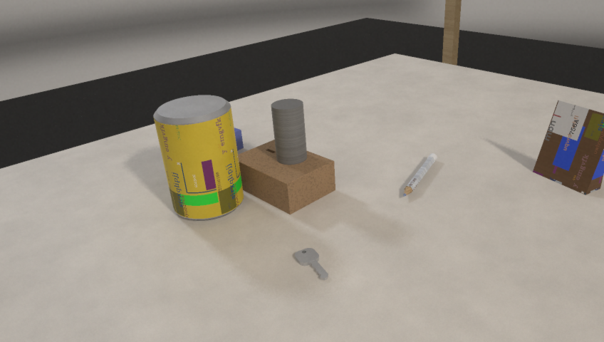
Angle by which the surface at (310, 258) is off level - 3°
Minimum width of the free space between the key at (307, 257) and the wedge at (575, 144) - 27.0 centimeters
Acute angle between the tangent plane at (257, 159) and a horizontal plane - 0°
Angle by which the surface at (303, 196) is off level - 90°
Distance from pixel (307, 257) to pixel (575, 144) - 29.7 centimeters
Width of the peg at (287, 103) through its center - 3.3 centimeters
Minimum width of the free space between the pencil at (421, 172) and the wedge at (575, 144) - 10.2 centimeters
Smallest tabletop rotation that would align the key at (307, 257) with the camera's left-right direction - 64°
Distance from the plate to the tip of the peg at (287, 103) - 6.1 centimeters
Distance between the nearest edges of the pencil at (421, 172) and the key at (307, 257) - 12.3 centimeters
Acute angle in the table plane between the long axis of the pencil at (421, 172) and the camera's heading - 32°
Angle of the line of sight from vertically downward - 63°
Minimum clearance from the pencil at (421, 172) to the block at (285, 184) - 7.2 centimeters
